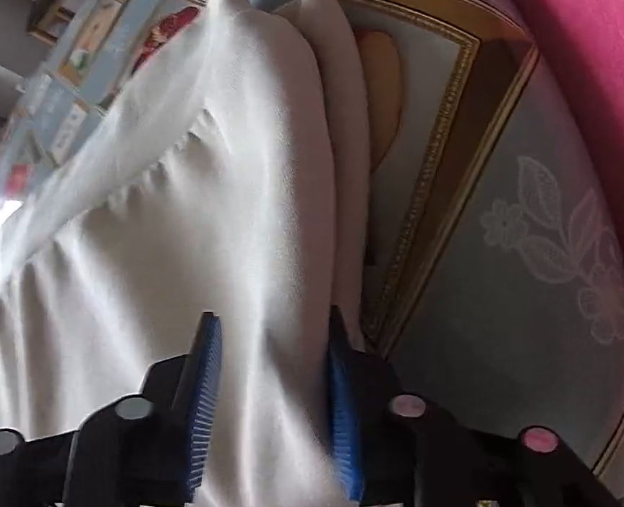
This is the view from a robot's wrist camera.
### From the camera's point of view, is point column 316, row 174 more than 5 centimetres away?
yes

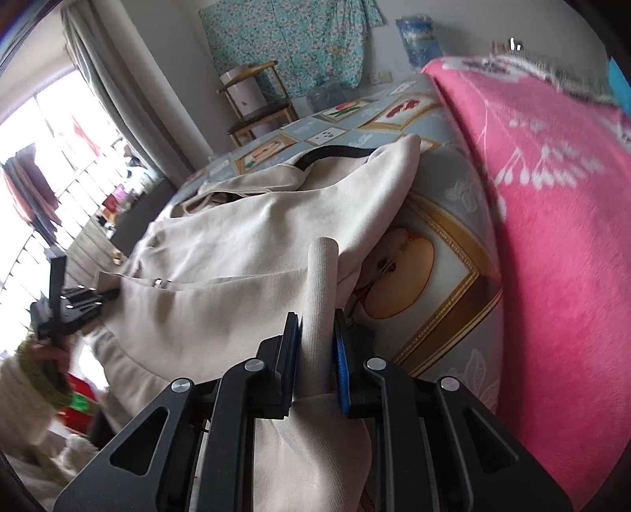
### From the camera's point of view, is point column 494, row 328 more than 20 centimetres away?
no

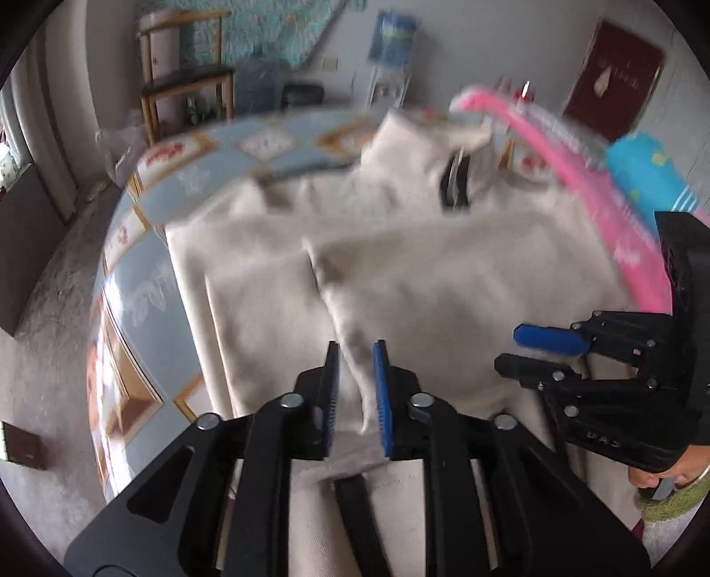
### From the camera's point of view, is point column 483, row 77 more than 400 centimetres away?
no

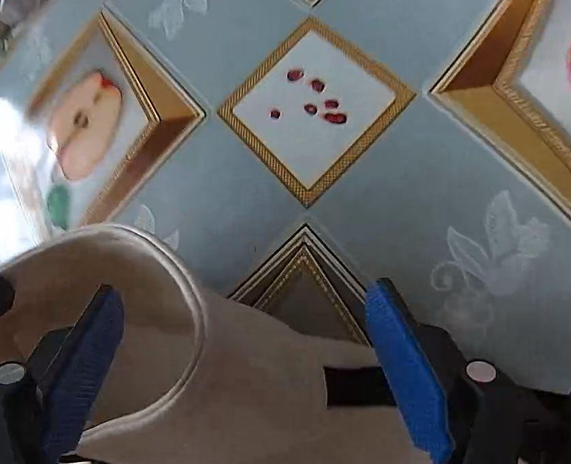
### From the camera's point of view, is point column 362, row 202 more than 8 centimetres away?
yes

